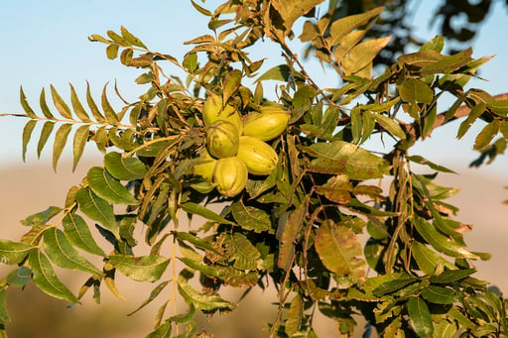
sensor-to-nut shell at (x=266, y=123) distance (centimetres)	69.1
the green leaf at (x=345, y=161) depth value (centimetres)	66.8
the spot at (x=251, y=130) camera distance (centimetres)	69.8
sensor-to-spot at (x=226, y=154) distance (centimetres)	67.3
